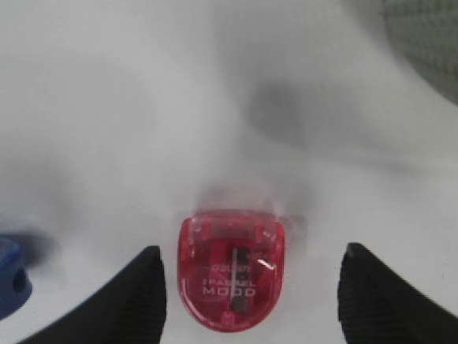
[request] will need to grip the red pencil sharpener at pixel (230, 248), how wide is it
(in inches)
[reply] about 1.4 in
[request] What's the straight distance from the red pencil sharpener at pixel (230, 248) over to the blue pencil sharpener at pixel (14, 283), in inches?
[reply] about 2.8 in
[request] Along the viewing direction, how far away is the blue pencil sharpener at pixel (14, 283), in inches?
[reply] about 5.1 in
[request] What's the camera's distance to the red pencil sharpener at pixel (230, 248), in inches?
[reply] about 5.1 in
